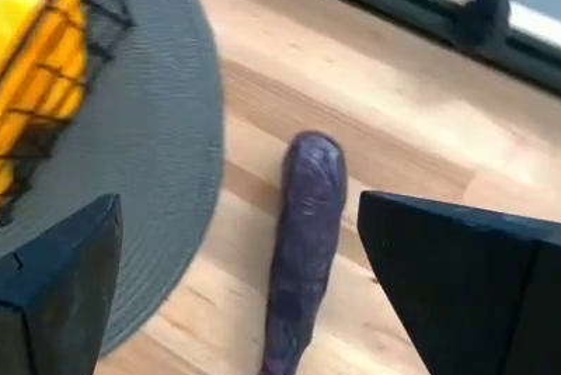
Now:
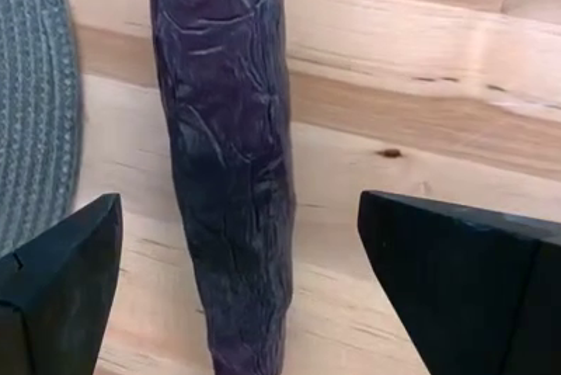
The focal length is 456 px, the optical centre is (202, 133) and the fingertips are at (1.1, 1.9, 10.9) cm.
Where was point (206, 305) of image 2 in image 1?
[268, 334]
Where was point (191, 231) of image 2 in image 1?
[272, 291]
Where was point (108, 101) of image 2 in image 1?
[233, 208]
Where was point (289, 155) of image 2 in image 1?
[334, 271]
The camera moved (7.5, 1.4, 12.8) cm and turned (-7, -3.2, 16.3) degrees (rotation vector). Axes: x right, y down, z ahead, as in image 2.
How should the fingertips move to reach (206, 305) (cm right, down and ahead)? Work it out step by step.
Match in image 1: (268, 334)
Lens distortion: small
Without the rotation = (268, 334) rotated by (7, 3.2, -16.3) degrees = (335, 244)
Parallax in x = 335 - 206 = 129 px
Pixels from centre = 335 - 202 = 133 px
Depth = (focal length * move right - pixels from centre * move ahead) / parallax = (456 * 7.5 - 133 * 12.8) / 129 = (3420 - 1702.4) / 129 = 1717.6 / 129 = 13.3 cm
Right of the camera = (x - centre x) * depth / focal length = (206 - 202) * 13.3 / 456 = 0.1 cm
Down from the camera = (y - centre y) * depth / focal length = (305 - 133) * 13.3 / 456 = 5.0 cm
From the fingertips = (right, down, depth) - fingertips = (0.1, 5.0, 13.3) - (1.1, 1.9, 10.9) = (-1.0, 3.1, 2.4) cm
Between the fingers? no
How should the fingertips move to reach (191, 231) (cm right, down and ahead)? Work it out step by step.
Match in image 1: (272, 291)
Lens distortion: small
Without the rotation = (272, 291) rotated by (7, 3.2, -16.3) degrees = (329, 204)
Parallax in x = 329 - 191 = 138 px
Pixels from centre = 329 - 202 = 127 px
Depth = (focal length * move right - pixels from centre * move ahead) / parallax = (456 * 7.5 - 127 * 12.8) / 138 = (3420 - 1625.6) / 138 = 1794.4 / 138 = 13.0 cm
Right of the camera = (x - centre x) * depth / focal length = (191 - 202) * 13.0 / 456 = -0.3 cm
Down from the camera = (y - centre y) * depth / focal length = (231 - 133) * 13.0 / 456 = 2.8 cm
From the fingertips = (right, down, depth) - fingertips = (-0.3, 2.8, 13.0) - (1.1, 1.9, 10.9) = (-1.4, 0.9, 2.1) cm
Between the fingers? no
